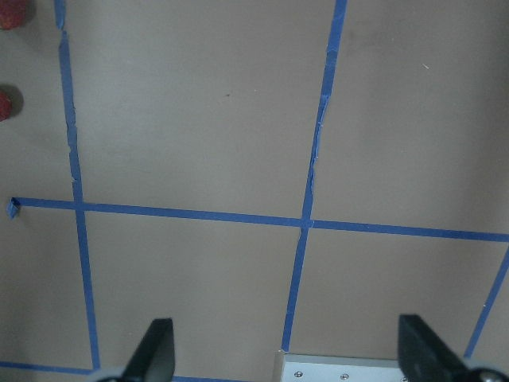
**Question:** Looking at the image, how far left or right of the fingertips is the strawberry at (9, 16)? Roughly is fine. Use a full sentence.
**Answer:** The lateral offset of the strawberry at (9, 16) from the gripper fingertips is 22 centimeters left.

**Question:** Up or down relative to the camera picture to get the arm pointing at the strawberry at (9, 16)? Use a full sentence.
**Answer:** Aiming the end effector at the strawberry at (9, 16) requires, in the camera image, a move up.

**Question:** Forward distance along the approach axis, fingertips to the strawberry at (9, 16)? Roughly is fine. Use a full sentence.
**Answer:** The forward offset of the strawberry at (9, 16) from the gripper's fingertips along the gripper's pointing direction is 16 centimeters.

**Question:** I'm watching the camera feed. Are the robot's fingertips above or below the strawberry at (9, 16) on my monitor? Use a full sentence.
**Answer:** In the picture, the robot's fingertips are below the strawberry at (9, 16).

